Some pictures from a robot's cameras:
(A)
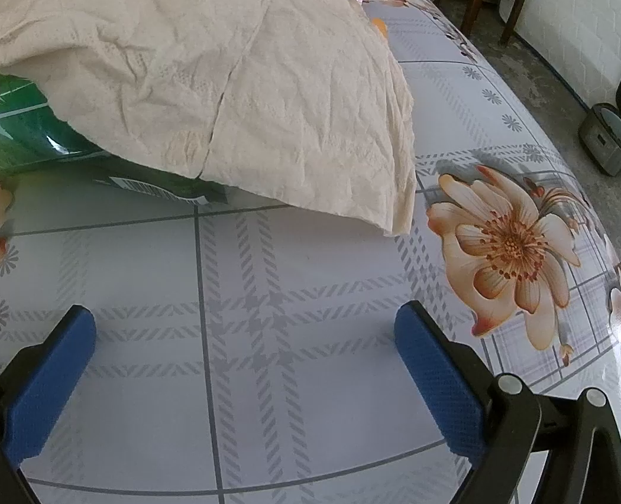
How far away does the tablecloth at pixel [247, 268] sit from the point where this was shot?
The tablecloth at pixel [247, 268] has a depth from the camera of 13.2 centimetres.

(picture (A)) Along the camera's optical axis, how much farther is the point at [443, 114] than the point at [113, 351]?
From the viewpoint, the point at [443, 114] is farther than the point at [113, 351] by approximately 8.1 centimetres.

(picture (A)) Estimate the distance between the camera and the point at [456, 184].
The camera depth at the point at [456, 184] is 16.5 centimetres.

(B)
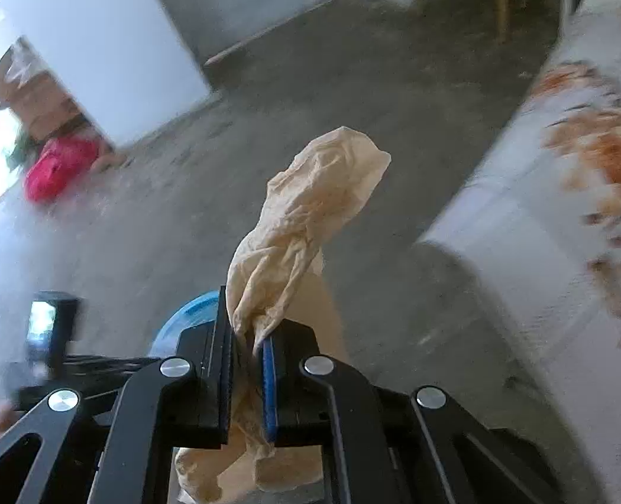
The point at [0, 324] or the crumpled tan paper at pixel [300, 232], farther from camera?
Comparing the point at [0, 324] with the crumpled tan paper at pixel [300, 232], the object at greater depth is the point at [0, 324].

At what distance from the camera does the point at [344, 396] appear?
From the viewpoint of this photo, the point at [344, 396] is 7.3 centimetres away.

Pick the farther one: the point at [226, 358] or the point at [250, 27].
Checking the point at [226, 358] against the point at [250, 27], the farther from the camera turns out to be the point at [250, 27].

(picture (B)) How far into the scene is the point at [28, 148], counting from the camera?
As far as I can tell, the point at [28, 148] is 121.5 centimetres from the camera.

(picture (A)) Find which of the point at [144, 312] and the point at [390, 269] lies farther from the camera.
Of the two, the point at [144, 312] and the point at [390, 269], the farther is the point at [390, 269].

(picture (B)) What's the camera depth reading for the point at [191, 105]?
Measured from the camera, the point at [191, 105] is 113.1 centimetres away.

